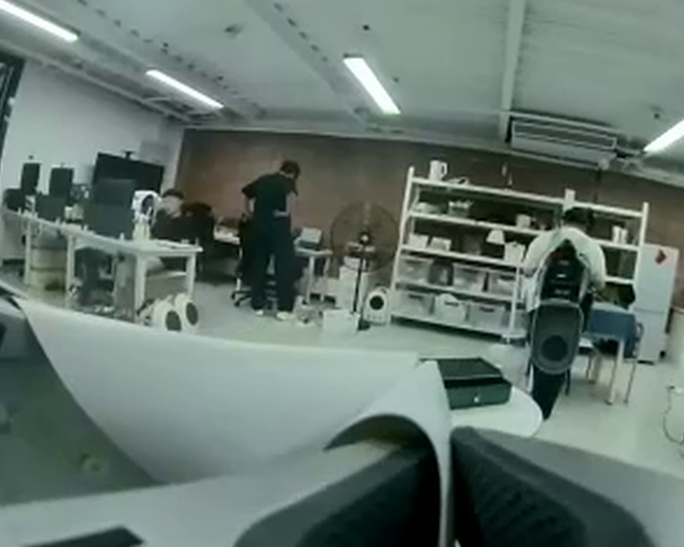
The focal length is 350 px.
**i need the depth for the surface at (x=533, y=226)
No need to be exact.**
152 inches from the camera.

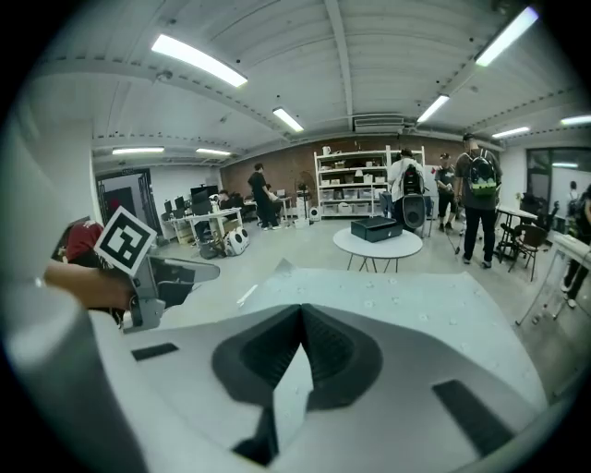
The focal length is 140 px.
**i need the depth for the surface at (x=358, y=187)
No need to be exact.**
146 inches from the camera.

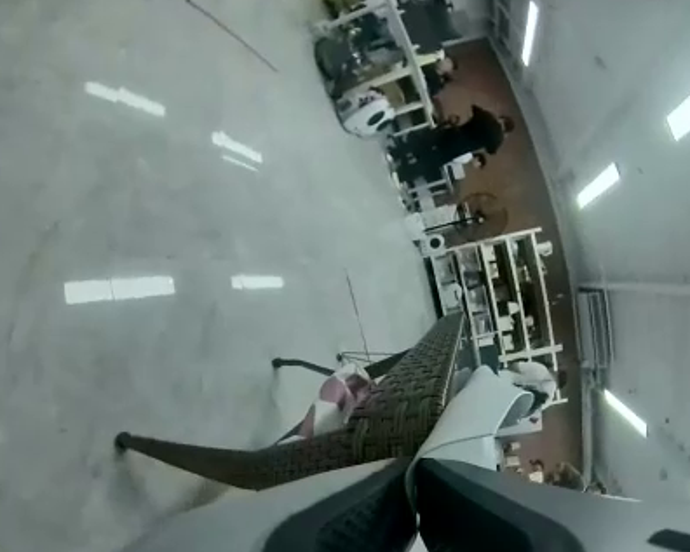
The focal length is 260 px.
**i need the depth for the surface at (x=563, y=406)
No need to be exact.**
135 inches from the camera.

